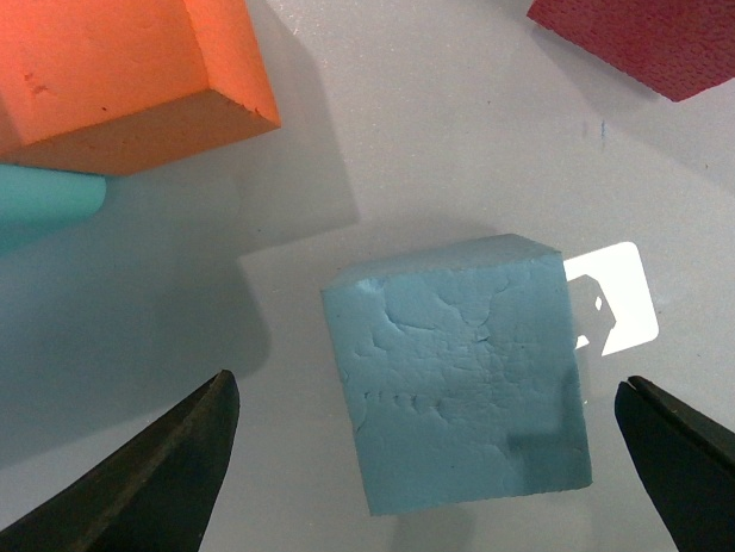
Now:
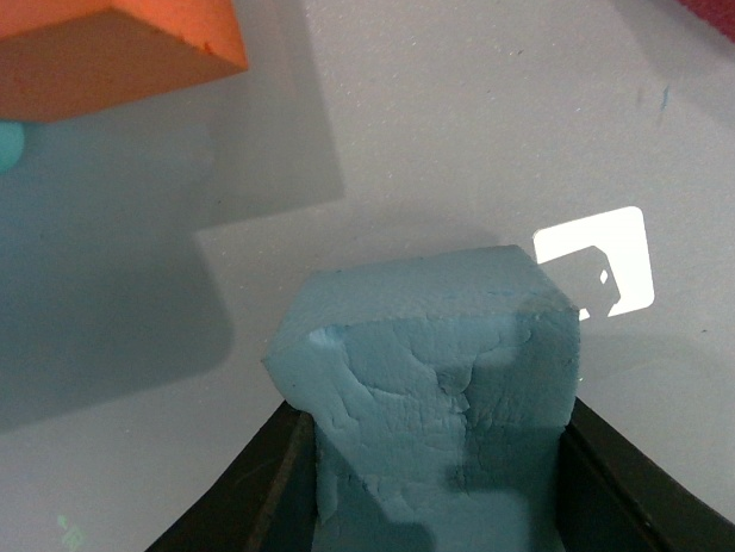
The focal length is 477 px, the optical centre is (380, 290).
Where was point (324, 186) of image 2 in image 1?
[343, 214]
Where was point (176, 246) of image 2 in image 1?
[223, 269]
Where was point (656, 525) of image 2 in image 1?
on the gripper
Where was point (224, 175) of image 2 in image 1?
[262, 210]
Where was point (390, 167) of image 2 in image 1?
[394, 195]
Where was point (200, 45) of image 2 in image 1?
[253, 110]
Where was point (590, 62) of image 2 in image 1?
[544, 106]
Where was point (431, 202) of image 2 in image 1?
[429, 221]
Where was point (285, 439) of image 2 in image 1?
on the gripper
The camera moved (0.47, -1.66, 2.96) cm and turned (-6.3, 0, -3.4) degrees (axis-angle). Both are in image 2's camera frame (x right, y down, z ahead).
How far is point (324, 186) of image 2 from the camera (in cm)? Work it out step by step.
In image 1: (343, 214)
Lens distortion: small
With the camera's turn undone = (343, 214) rotated by (6.3, 0, 3.4) degrees = (348, 157)
Parallax in y = 157 − 186 = -29 px
Pixels from centre = 157 − 290 = -133 px
Depth = (focal length × move down − pixels from centre × move ahead) ÷ parallax = (477 × (-1.66) − (-133) × 2.96) ÷ (-29) = (-791.82 − (-393.68)) ÷ (-29) = -398.14 ÷ (-29) = 13.7 cm
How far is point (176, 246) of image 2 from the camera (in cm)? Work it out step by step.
In image 1: (223, 269)
Lens distortion: small
With the camera's turn undone = (223, 269) rotated by (6.3, 0, 3.4) degrees = (224, 207)
Parallax in x = 224 − 176 = 48 px
Pixels from centre = 224 − 380 = -156 px
Depth = (focal length × move right − pixels from centre × move ahead) ÷ parallax = (477 × 0.47 − (-156) × 2.96) ÷ 48 = (224.19 − (-461.76)) ÷ 48 = 685.95 ÷ 48 = 14.3 cm
